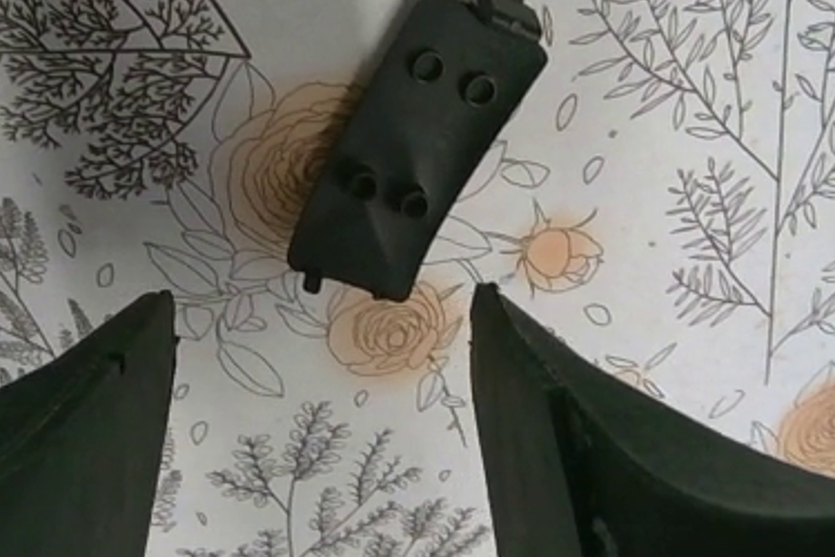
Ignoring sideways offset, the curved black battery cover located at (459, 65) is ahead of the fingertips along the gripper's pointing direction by 3.5 cm.
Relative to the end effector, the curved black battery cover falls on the right.
